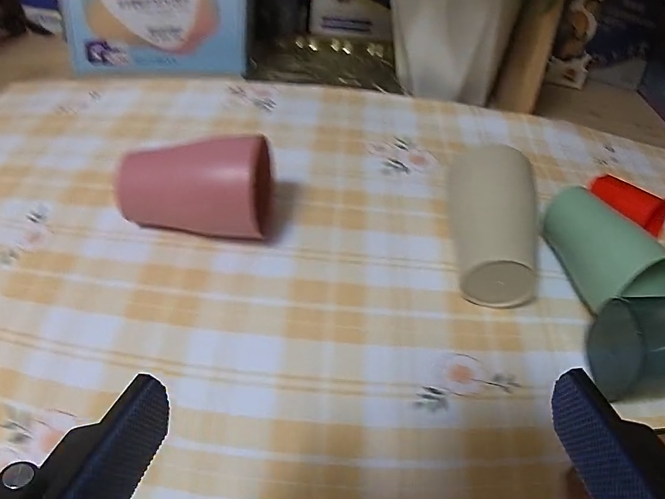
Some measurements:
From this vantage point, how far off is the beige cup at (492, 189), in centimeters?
31.9cm.
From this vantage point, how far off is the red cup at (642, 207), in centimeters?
33.9cm.
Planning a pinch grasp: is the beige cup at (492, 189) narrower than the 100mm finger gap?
Yep.
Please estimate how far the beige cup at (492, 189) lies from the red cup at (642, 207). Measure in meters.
0.141m.
